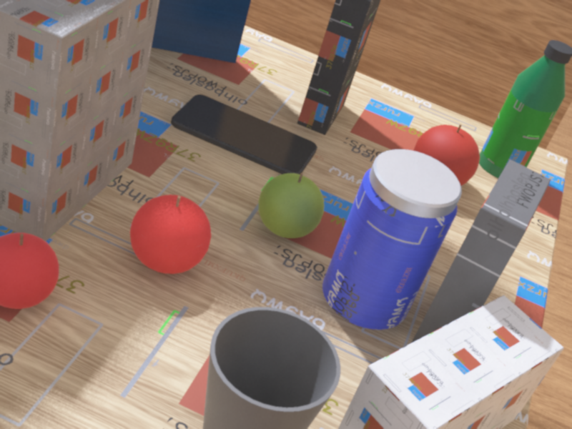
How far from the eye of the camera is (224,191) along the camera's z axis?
0.855 m

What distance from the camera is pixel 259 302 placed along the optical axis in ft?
2.442

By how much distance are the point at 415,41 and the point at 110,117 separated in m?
0.794

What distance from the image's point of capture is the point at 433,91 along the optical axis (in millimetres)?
1453

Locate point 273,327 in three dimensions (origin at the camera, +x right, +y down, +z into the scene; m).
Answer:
(-0.009, 0.082, 0.602)

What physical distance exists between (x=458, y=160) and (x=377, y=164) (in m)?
0.256

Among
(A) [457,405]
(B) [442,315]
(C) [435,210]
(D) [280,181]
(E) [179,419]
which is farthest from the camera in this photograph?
(D) [280,181]

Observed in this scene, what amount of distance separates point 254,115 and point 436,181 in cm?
34.6

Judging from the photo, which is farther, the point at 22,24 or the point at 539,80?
the point at 539,80

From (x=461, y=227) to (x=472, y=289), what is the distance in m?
0.230

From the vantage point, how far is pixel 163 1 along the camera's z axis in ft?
3.286

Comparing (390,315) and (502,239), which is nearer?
(502,239)

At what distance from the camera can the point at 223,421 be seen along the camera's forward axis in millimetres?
558

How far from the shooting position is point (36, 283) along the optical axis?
641mm

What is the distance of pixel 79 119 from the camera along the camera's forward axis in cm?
69.1

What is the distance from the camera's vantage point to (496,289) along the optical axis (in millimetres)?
845

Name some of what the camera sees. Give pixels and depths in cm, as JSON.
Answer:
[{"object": "bottle", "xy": [527, 111], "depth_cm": 95.6}, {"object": "phone", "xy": [244, 135], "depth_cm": 93.0}]

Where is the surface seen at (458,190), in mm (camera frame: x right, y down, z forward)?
(144, -20, 689)
